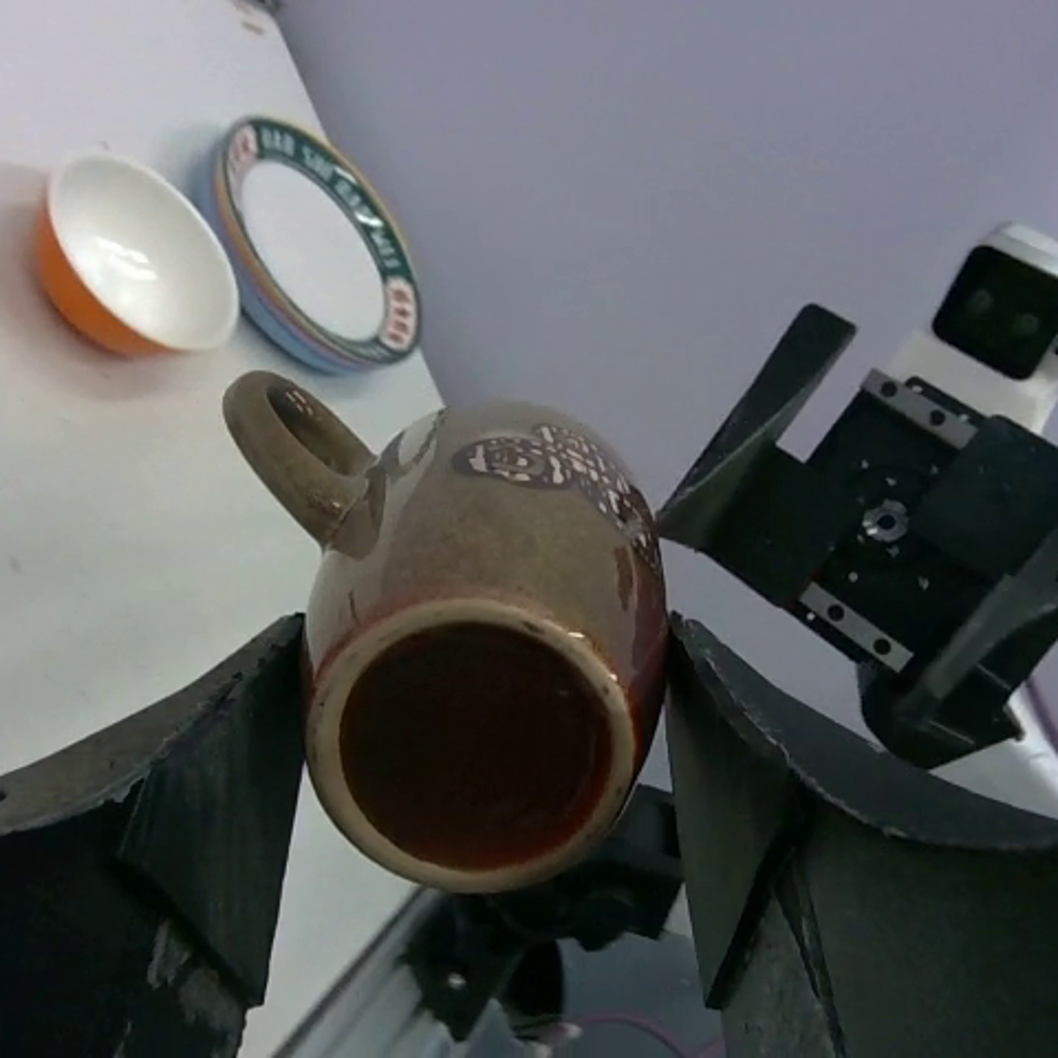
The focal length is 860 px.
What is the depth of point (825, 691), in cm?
77.1
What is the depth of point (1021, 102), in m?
0.621
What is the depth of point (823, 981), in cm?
7.3
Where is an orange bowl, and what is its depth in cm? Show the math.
Location: (133, 265)
Endpoints: (36, 255), (225, 255)
Size in pixels = 225 - 36 = 189 px
Actual size ≈ 10.9 cm
Distance = focal length × actual size / size in pixels = 860 × 10.9 / 189 = 49.6 cm
